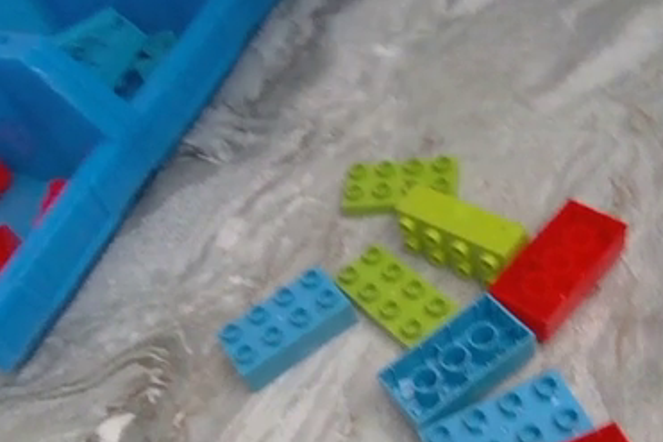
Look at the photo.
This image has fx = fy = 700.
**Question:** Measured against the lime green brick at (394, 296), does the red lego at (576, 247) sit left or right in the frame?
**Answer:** right

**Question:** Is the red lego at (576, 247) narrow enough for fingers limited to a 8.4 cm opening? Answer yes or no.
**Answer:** Yes

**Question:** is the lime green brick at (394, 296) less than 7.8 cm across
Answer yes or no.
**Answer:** Yes

